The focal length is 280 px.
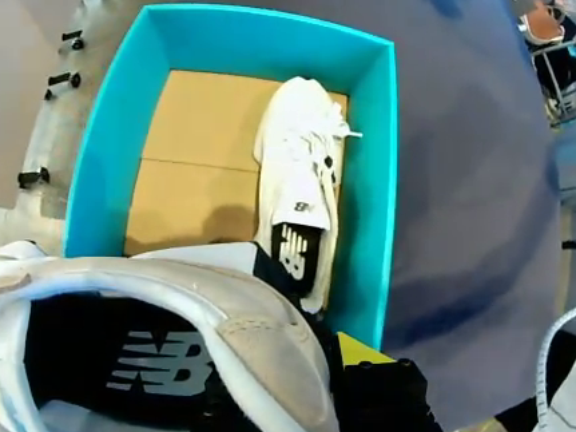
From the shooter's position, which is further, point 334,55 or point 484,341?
point 484,341

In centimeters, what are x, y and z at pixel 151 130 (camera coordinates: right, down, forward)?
(-19.1, -11.8, 34.9)

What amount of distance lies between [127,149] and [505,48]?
935 mm

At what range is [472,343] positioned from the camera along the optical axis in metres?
0.401

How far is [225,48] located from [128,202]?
233mm

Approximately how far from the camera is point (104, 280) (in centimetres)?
8.3

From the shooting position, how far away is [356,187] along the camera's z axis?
0.329 m

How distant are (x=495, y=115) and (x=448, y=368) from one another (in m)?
0.534

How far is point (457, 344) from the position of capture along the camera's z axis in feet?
1.299

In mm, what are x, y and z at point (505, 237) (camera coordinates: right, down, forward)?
(428, 39, 438)

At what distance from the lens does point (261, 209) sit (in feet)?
0.929

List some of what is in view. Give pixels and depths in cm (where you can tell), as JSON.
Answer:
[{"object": "box", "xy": [112, 126], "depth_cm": 25.3}, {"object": "held shoe", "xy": [131, 340]}]

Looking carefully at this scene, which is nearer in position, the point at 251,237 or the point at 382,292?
the point at 382,292

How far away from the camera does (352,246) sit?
31.4 cm

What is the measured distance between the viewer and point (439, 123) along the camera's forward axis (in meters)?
0.435

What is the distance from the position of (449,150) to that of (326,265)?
33.4cm

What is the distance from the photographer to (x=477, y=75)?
478 mm

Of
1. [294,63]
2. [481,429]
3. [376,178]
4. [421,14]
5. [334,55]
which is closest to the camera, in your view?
[376,178]
